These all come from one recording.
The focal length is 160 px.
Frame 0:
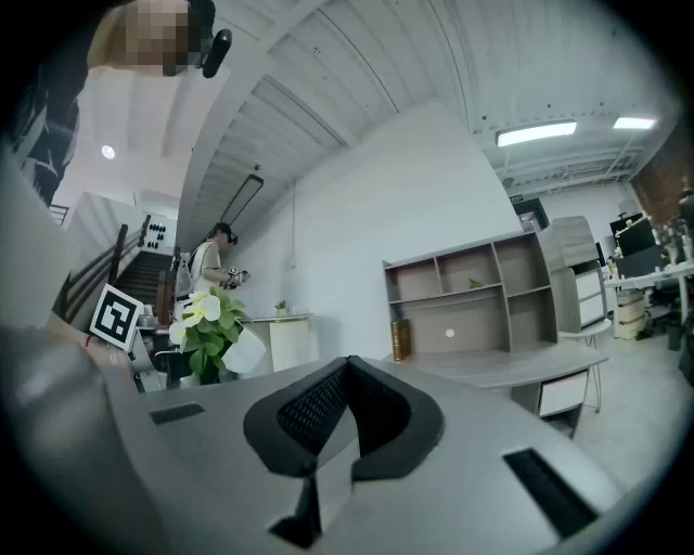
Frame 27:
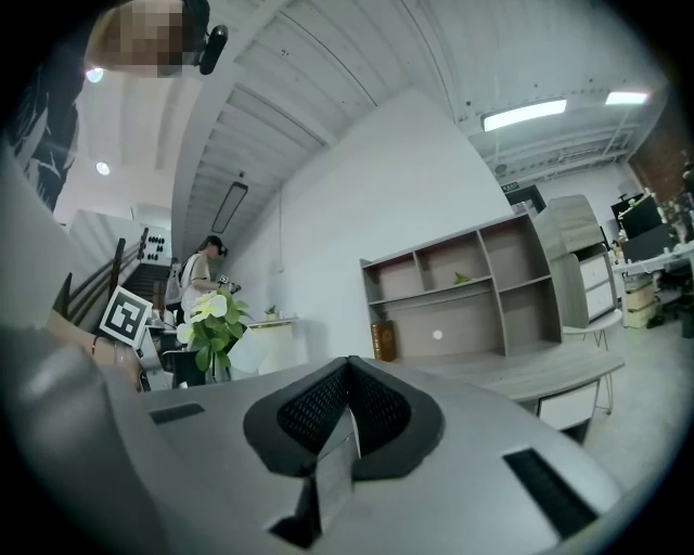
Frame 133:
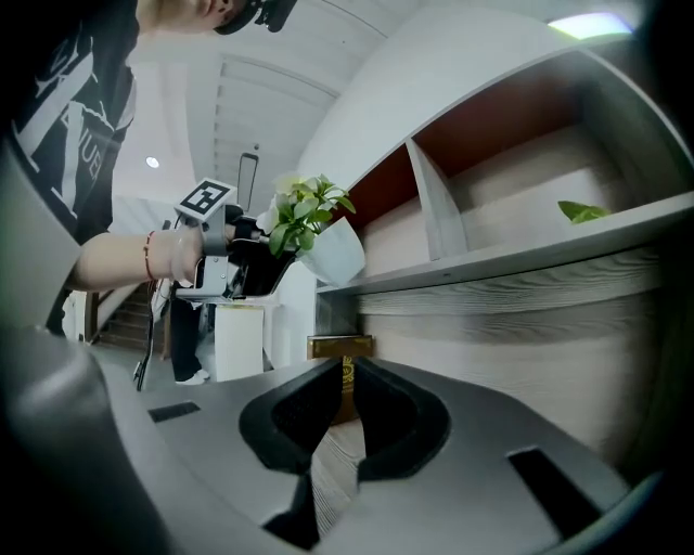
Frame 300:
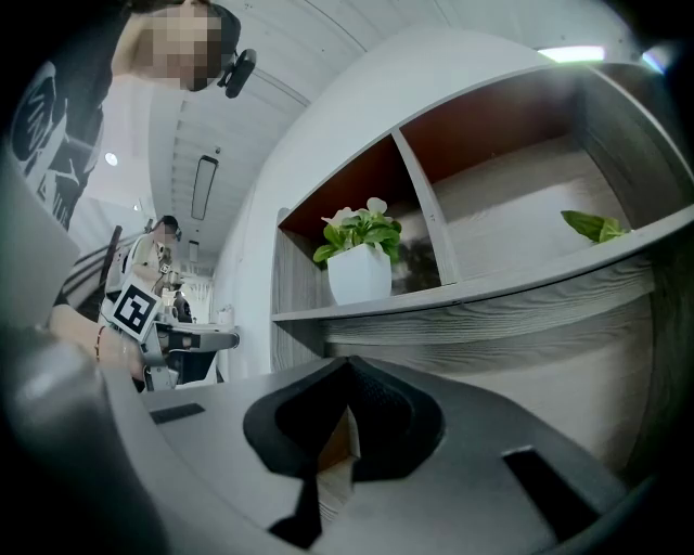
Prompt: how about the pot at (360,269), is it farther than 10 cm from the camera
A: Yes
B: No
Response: A: Yes

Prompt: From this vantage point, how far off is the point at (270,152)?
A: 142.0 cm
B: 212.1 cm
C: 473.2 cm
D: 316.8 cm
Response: A: 142.0 cm

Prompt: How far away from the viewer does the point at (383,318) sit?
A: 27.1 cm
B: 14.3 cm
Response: A: 27.1 cm

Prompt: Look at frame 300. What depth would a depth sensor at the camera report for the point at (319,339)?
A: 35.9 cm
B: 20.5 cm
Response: A: 35.9 cm

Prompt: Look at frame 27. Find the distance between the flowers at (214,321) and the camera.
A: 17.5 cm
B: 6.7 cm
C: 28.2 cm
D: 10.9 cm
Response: A: 17.5 cm

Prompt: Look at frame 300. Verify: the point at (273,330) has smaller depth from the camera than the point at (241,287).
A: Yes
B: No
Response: A: Yes

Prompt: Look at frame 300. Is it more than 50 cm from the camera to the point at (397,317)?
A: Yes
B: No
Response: B: No

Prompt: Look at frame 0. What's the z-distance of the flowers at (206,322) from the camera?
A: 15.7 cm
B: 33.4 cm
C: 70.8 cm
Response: A: 15.7 cm

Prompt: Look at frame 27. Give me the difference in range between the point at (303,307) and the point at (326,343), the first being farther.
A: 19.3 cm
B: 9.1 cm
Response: A: 19.3 cm

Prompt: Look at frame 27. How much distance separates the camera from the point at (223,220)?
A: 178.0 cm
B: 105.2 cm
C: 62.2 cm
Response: A: 178.0 cm

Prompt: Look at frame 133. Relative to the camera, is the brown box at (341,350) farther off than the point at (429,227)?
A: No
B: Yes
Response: B: Yes

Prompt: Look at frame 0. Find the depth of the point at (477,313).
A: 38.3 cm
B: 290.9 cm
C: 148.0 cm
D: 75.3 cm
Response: D: 75.3 cm

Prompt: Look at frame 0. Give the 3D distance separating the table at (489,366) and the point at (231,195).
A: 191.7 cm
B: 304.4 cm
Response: B: 304.4 cm

